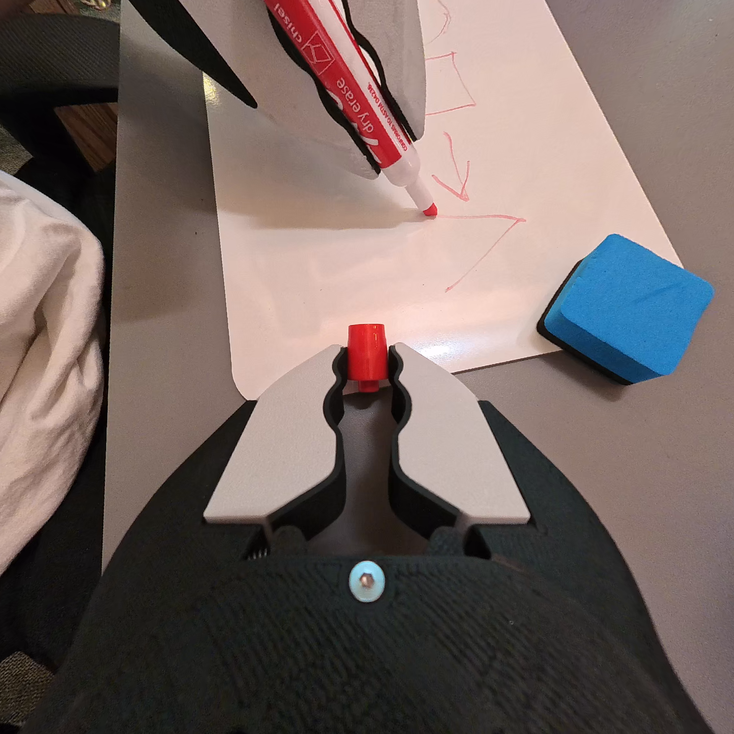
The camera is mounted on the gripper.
Quick one: depth of the point at 575,404? A rough figure will do.
Answer:
142 mm
how far behind the red cap at 366,351, depth-wise, is the point at 0,490? A rough figure will do.
Answer:
61 mm
Out of the eraser at 627,306 and the point at 155,296, which is closer in?
Answer:
The eraser at 627,306
What's farther from the viewpoint: the point at 282,204 or the point at 664,541?
Answer:
The point at 282,204
How far back from the lens is the marker at 359,93? A rough figure will do.
Answer:
115 mm
Need the closer of the point at 458,193 and the point at 20,607 to the camera.
Answer:
The point at 458,193
What's the length of the vector from the marker at 359,93 to the eraser at 627,306? A rough figure will do.
Answer:
137 mm
